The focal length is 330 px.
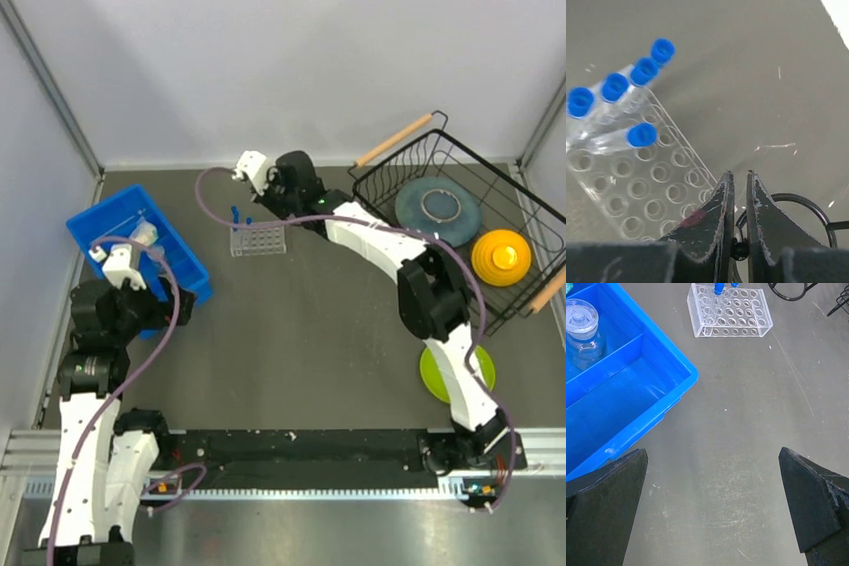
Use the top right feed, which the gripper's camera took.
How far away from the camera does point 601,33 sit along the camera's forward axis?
0.900 feet

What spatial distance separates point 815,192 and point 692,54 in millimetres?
170

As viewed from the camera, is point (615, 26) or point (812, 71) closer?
point (615, 26)

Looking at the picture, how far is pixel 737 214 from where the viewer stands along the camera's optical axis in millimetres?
95

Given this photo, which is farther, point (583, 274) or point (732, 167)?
point (732, 167)

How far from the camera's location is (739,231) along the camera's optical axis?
0.313 feet

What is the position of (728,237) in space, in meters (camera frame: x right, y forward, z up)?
(0.005, 0.080, -0.023)

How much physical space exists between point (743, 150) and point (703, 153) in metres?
0.036

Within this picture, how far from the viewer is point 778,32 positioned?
0.316 metres

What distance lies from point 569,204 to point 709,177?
106 mm

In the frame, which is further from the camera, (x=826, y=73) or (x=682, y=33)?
(x=826, y=73)

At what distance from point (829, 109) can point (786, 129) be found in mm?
55

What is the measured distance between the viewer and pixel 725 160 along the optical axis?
11.21 inches

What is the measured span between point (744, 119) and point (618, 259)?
26.5cm

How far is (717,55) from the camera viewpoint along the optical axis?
296 millimetres

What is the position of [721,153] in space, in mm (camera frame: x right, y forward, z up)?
(13, 285, -10)

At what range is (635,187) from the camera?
0.262 metres

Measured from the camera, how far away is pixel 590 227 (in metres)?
0.253

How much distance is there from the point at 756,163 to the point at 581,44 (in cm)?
17.3

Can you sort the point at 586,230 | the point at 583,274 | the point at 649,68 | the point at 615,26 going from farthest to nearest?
the point at 615,26 > the point at 586,230 > the point at 649,68 > the point at 583,274

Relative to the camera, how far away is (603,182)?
0.258 meters

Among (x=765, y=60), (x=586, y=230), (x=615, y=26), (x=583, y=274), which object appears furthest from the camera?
(x=765, y=60)

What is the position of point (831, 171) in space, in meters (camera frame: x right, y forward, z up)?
(0.122, 0.310, -0.029)
